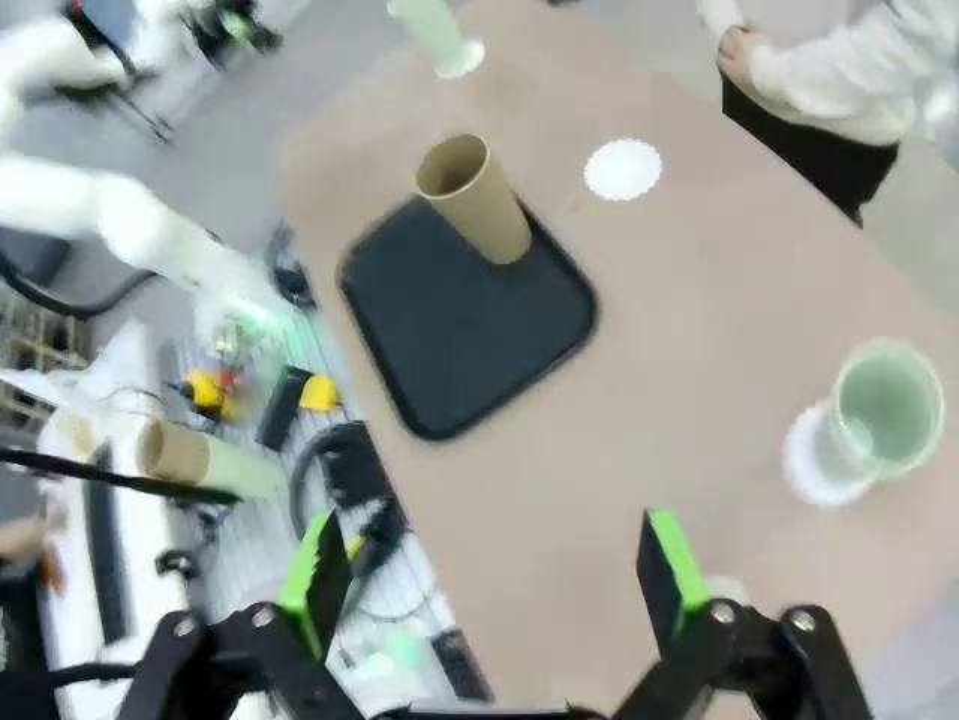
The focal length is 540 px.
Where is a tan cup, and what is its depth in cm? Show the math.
Location: (472, 194)
Endpoints: (452, 226), (504, 174)
Span in pixels = √((504 − 452)² + (226 − 174)²) = 74 px
Real span ≈ 7.6 cm
Distance from the camera = focal length × real span ÷ span in pixels = 540 × 7.6 ÷ 74 = 55.5 cm
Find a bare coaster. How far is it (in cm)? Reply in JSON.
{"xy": [622, 167], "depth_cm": 63.0}
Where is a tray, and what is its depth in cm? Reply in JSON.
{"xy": [466, 314], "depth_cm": 64.6}
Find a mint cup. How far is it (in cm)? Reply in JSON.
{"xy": [887, 410], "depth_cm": 36.9}
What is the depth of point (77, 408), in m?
0.820
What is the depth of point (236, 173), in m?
2.613
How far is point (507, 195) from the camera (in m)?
0.560
